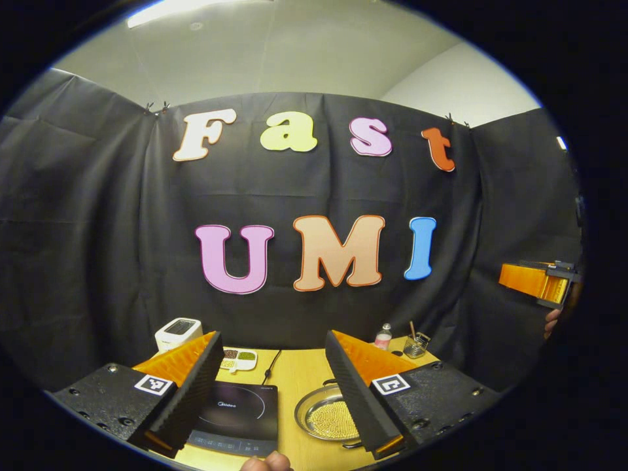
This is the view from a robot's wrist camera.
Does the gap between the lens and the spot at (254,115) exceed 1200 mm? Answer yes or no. No
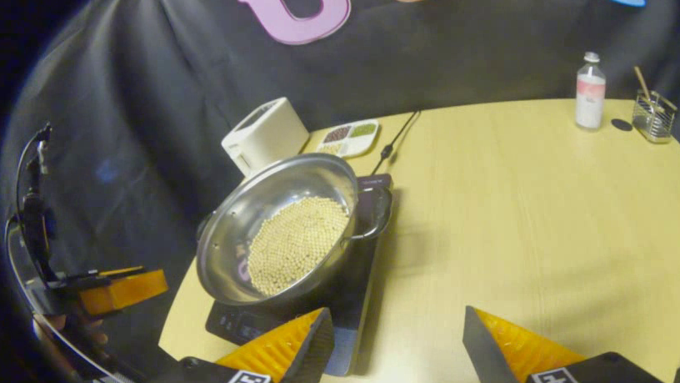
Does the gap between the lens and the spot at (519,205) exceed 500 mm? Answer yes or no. No
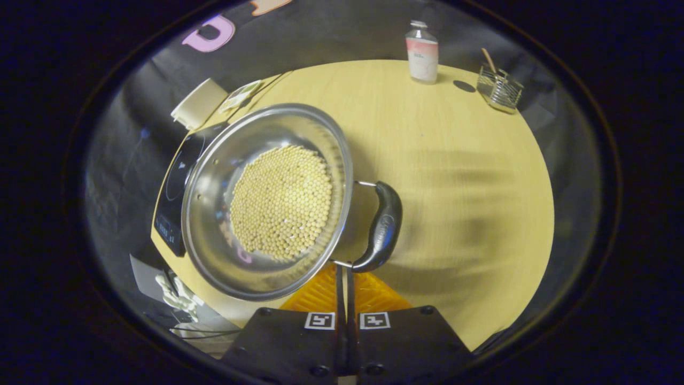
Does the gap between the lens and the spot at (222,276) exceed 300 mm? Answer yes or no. No
